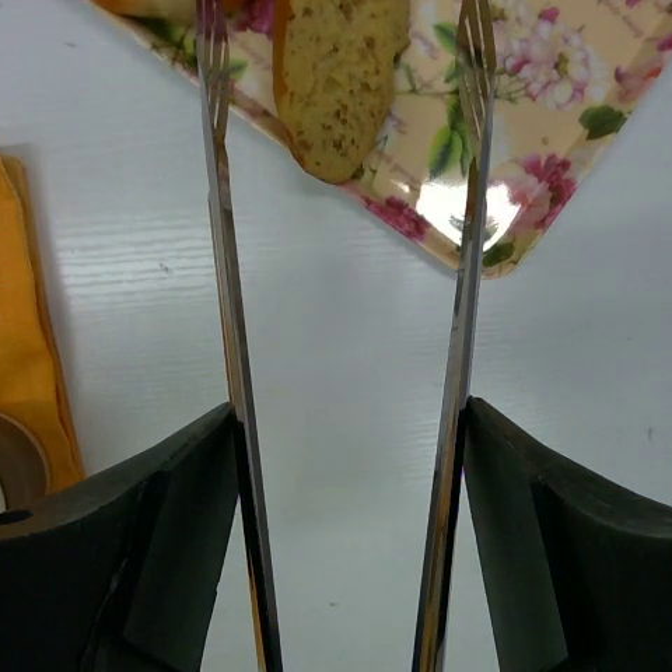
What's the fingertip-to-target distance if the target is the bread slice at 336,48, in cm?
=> 14.9 cm.
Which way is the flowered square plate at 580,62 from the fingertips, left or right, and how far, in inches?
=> Right by 4.0 in.
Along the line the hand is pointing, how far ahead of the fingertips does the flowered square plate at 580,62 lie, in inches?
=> 7.0 in.
